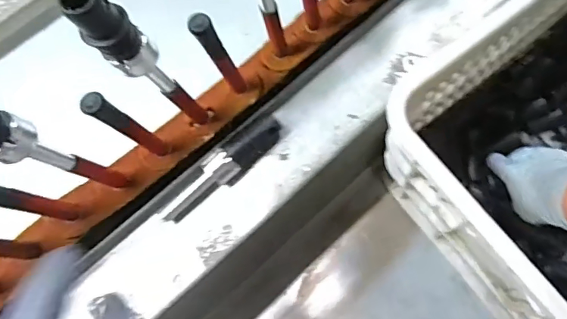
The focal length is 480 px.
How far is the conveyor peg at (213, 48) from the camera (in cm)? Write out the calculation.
Opposite edges: (192, 14), (244, 92)
True size ≈ 8.7 cm
Size in pixels = √((244 - 192)² + (92 - 14)²) = 94 px
Depth = focal length × true size / size in pixels = 480 × 8.7 / 94 = 44.4 cm
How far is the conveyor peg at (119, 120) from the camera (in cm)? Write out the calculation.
Opposite edges: (82, 97), (171, 149)
True size ≈ 9.4 cm
Size in pixels = √((171 - 82)² + (149 - 97)²) = 103 px
Depth = focal length × true size / size in pixels = 480 × 9.4 / 103 = 43.8 cm
